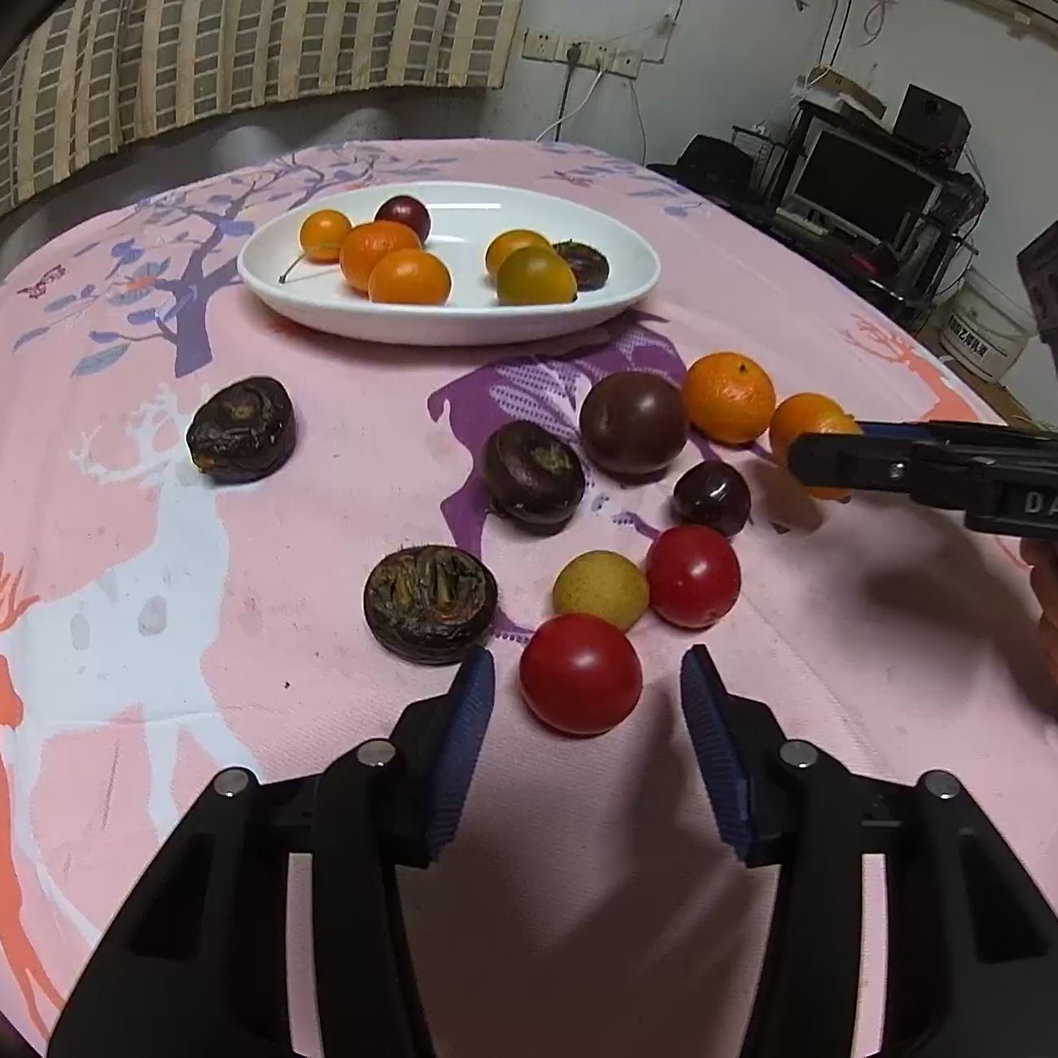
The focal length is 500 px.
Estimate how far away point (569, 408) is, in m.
0.212
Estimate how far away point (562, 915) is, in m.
0.096
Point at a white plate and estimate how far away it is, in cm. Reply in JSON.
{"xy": [468, 215], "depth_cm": 32.7}
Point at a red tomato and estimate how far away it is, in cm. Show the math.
Location: (581, 674)
Edges: (548, 724), (613, 627)
Size in pixels = √((613 − 548)² + (724 − 627)²) = 117 px
Physical size ≈ 2.9 cm
Distance from the camera = focal length × physical size ÷ size in pixels = 500 × 2.9 ÷ 117 = 12.4 cm
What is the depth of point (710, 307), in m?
0.312
